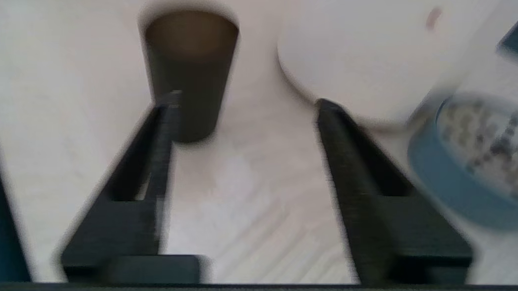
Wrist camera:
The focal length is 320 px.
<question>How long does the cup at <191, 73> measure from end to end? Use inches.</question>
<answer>4.9 in</answer>
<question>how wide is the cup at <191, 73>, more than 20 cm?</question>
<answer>no</answer>
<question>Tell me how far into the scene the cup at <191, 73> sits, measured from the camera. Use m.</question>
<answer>0.250 m</answer>
